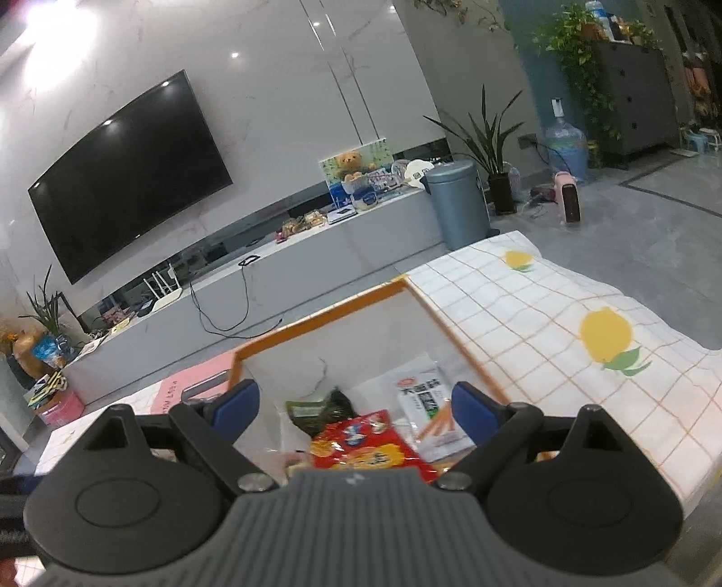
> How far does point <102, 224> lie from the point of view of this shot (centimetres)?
141.4 centimetres.
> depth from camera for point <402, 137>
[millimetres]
1681 millimetres.
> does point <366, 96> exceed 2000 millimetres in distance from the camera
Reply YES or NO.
NO.
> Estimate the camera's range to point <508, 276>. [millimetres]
495 millimetres.
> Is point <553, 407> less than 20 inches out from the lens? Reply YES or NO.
YES.
